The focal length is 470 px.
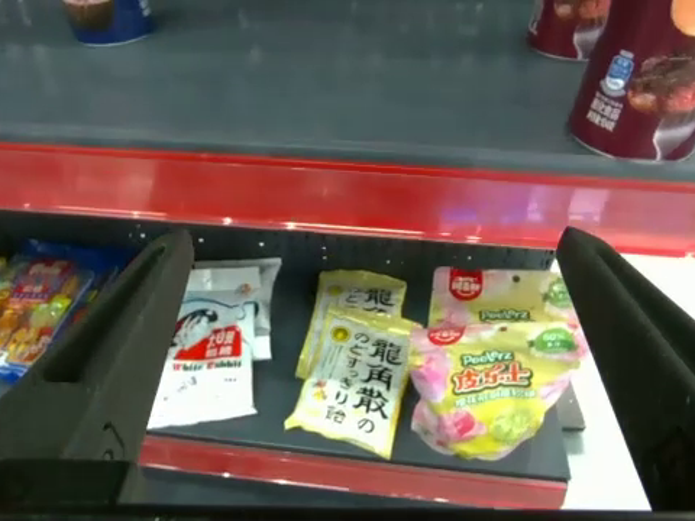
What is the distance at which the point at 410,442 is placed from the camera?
1.881 feet

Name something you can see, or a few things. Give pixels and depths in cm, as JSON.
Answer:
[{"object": "sweet bags", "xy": [372, 378], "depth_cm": 61.2}]

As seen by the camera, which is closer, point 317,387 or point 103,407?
point 103,407

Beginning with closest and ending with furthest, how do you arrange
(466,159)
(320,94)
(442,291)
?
(466,159), (320,94), (442,291)

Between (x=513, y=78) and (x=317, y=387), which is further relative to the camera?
(x=317, y=387)

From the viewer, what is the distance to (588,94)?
0.801ft

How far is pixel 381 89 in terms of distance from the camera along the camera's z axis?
303 mm

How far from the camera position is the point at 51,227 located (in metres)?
0.765

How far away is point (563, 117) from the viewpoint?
0.899ft

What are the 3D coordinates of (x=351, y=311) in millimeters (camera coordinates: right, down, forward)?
(4, 77, 699)

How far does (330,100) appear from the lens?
0.290 metres

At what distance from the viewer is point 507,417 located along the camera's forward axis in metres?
0.527

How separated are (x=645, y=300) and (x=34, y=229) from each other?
0.892m

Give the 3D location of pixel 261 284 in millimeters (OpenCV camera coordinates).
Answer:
(-127, 36, 689)

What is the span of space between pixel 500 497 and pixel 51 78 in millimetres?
621

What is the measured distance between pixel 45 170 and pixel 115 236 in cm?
55.4

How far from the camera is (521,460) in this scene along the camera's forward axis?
57.2cm

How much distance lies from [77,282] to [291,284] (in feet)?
1.079
